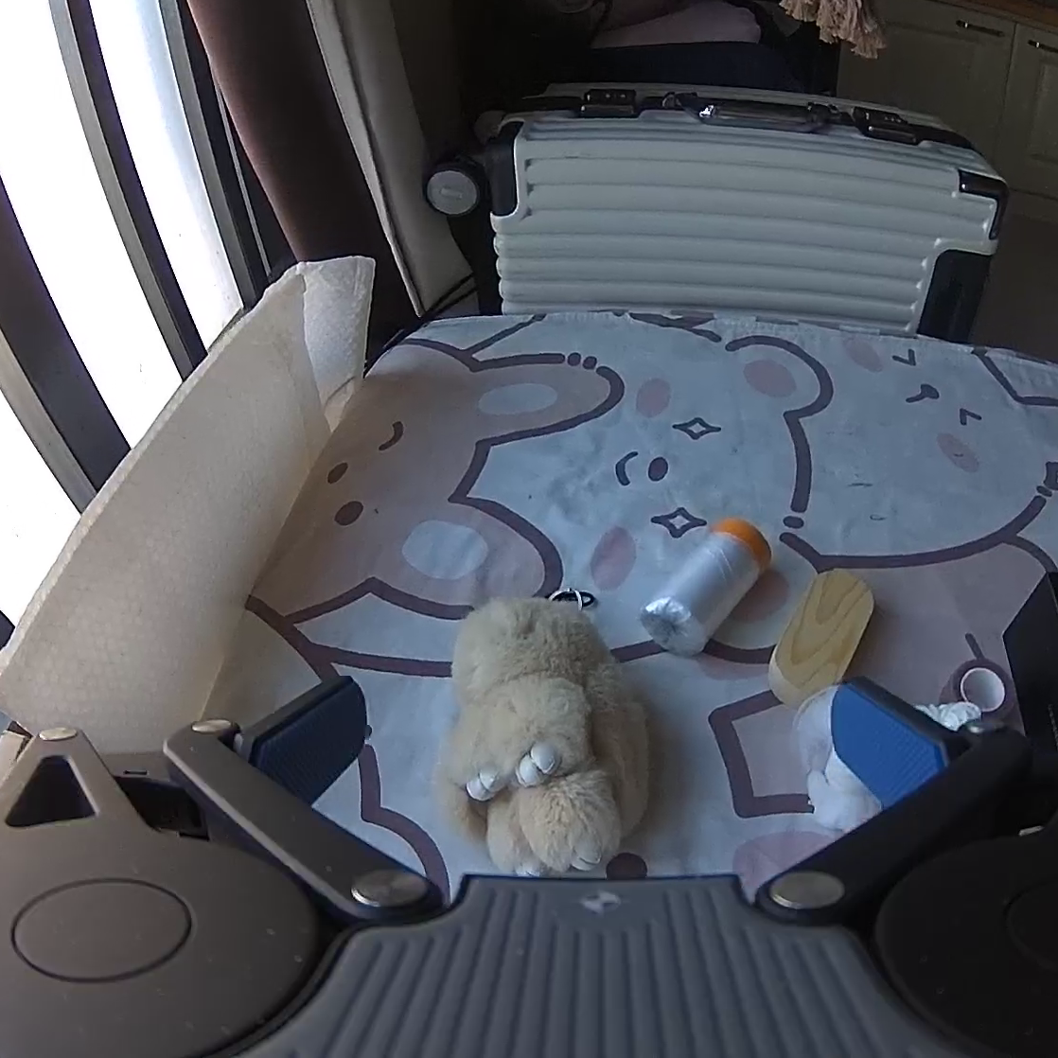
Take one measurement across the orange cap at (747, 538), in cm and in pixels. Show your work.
Actual size ~ 3.8 cm
Edges: (722, 519), (770, 556)
Size in the image = sqrt((770 - 722)**2 + (556 - 519)**2) = 61 px
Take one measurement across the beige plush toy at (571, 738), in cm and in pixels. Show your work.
Actual size ~ 10.2 cm
Edges: (448, 735), (646, 740)
Size in the image = sqrt((646 - 448)**2 + (740 - 735)**2) = 198 px
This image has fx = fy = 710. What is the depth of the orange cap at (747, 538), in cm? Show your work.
Depth = focal length * actual size / size in the image = 710 * 3.8 / 61 = 44.2 cm
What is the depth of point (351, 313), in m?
0.563
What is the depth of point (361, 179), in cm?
54.3
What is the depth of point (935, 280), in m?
0.601
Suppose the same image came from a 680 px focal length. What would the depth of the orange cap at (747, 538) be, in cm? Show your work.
Depth = focal length * actual size / size in the image = 680 * 3.8 / 61 = 42.4 cm
